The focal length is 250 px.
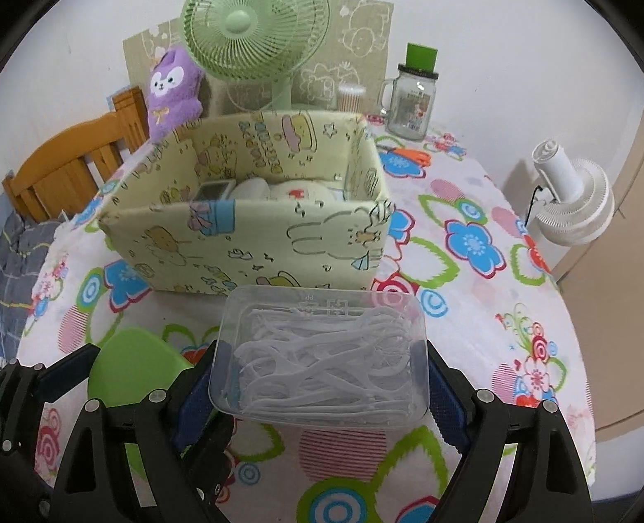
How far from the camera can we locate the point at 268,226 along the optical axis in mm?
130

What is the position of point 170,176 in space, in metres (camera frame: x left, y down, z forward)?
(0.146, -0.084, 0.204)

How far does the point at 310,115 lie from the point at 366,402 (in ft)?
0.773

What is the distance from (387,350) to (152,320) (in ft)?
0.632

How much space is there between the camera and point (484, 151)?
545 millimetres

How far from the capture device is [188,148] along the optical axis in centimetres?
22.5

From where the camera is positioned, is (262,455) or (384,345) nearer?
(384,345)

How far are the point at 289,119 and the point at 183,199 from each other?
0.439 feet

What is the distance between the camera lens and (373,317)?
10.7cm

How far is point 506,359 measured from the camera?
16.3 centimetres

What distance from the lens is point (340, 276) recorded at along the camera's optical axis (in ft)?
0.547

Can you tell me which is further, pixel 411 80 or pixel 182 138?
pixel 411 80

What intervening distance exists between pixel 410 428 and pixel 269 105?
0.482m

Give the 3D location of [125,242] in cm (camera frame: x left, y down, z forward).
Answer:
(13.7, -1.5, 13.8)

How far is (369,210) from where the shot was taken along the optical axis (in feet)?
0.408

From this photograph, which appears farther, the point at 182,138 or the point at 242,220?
the point at 182,138

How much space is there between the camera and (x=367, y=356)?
9.8 centimetres

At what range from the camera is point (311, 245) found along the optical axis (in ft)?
0.469

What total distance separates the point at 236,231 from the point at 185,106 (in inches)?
17.11

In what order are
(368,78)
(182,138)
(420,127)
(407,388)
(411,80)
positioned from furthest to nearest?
(368,78)
(420,127)
(411,80)
(182,138)
(407,388)

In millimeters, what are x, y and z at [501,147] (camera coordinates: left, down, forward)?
(-500, -327, 525)

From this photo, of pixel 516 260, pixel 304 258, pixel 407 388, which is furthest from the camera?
pixel 516 260

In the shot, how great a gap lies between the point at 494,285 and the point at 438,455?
6.66 inches
